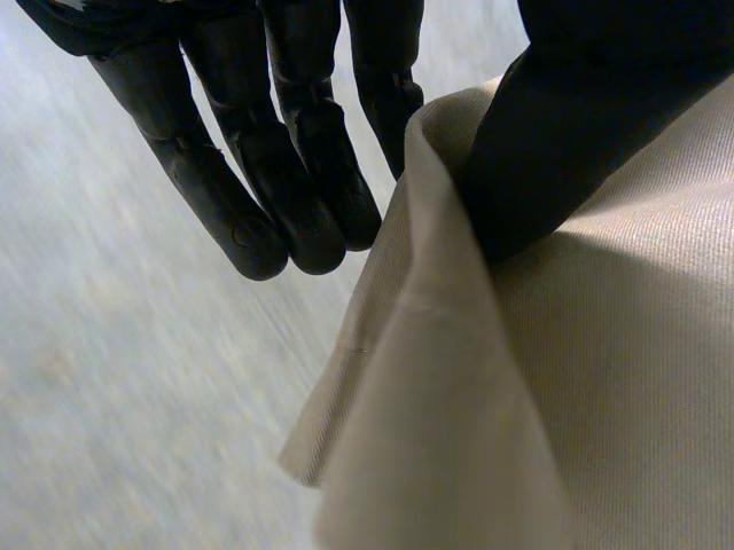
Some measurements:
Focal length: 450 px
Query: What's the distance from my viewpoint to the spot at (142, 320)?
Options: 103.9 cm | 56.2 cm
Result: 56.2 cm
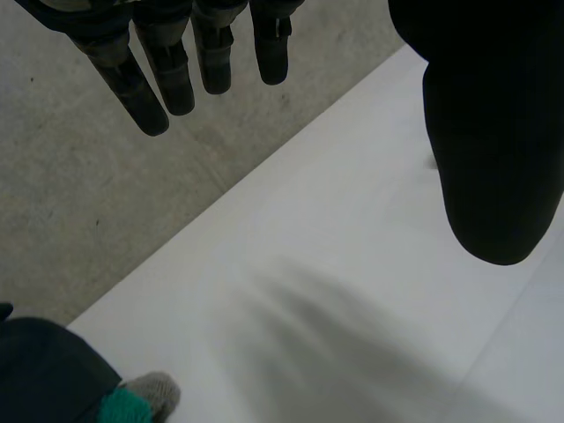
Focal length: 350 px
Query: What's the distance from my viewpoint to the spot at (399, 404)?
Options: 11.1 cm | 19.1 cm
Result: 19.1 cm
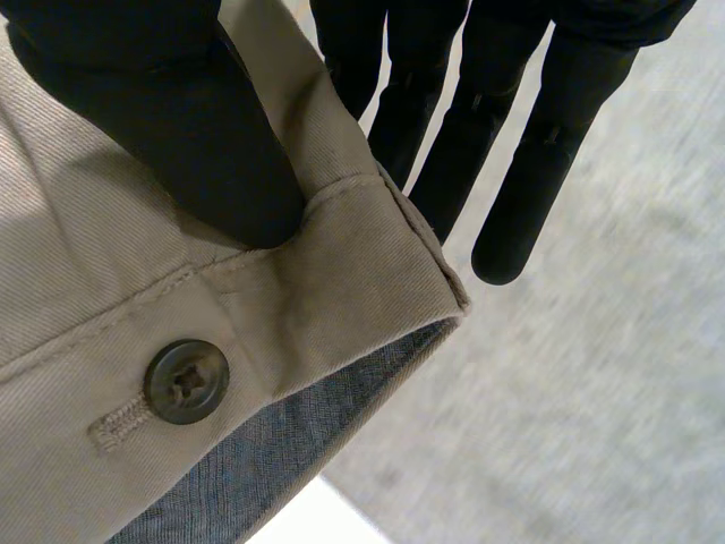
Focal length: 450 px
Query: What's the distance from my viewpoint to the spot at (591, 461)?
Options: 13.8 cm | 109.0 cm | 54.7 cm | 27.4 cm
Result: 54.7 cm
